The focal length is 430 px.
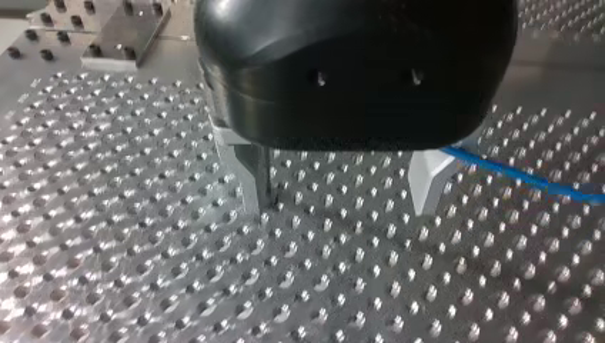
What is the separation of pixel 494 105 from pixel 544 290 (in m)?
0.167

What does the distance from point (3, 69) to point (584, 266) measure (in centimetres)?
45.8

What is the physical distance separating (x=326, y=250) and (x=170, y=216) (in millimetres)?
100

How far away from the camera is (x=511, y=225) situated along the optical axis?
0.277 m

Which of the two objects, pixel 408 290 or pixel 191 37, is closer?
pixel 408 290

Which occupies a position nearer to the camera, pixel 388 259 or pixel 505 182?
pixel 388 259

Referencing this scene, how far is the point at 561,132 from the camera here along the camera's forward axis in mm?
337

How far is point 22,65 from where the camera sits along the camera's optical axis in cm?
37.0

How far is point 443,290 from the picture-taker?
0.244 metres

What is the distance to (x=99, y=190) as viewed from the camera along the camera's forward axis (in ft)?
0.933

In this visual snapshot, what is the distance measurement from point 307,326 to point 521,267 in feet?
0.431

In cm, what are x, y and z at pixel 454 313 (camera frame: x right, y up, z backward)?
(8.0, -7.0, -23.5)

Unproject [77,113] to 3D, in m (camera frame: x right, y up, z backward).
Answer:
(-0.175, 0.054, -0.331)

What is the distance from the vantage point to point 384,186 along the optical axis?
0.963 feet

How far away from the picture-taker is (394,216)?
0.911 ft

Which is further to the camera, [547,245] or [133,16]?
[133,16]

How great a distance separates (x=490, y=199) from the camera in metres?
0.290

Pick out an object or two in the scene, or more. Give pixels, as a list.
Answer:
- cable [521, 175]
